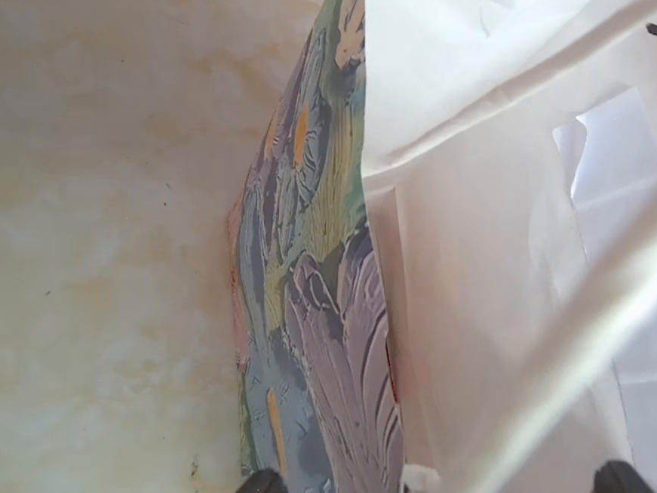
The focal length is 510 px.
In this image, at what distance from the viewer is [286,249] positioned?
17.0cm

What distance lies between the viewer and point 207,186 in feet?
1.251

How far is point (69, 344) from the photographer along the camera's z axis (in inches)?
13.22

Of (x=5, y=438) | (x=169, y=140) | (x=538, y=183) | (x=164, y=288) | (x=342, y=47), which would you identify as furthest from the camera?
(x=169, y=140)

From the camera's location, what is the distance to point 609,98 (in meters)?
0.166

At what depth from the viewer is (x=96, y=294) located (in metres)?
0.346

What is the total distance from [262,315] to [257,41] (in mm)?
273

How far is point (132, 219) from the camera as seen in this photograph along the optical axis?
362 mm

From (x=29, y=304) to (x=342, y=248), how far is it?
0.278 meters

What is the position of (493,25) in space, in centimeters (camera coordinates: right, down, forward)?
(5.4, -6.7, 15.3)

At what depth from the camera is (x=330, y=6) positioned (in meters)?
0.141

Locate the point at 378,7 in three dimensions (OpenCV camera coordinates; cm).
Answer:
(1.4, -6.2, 13.6)

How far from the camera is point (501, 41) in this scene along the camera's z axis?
0.520 feet

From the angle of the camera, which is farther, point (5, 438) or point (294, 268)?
point (5, 438)

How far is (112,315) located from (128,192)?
0.247ft

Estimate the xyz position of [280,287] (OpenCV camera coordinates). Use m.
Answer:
(-0.014, 0.012, 0.180)

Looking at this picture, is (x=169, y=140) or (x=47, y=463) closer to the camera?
(x=47, y=463)

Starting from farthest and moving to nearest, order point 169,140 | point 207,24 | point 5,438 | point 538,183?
point 207,24 > point 169,140 > point 5,438 > point 538,183

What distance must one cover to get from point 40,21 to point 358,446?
0.374 metres

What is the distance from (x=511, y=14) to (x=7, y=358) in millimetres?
314

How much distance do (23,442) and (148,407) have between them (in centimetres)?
5.8

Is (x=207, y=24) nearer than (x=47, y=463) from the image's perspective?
No

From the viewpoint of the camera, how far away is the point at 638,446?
170 millimetres
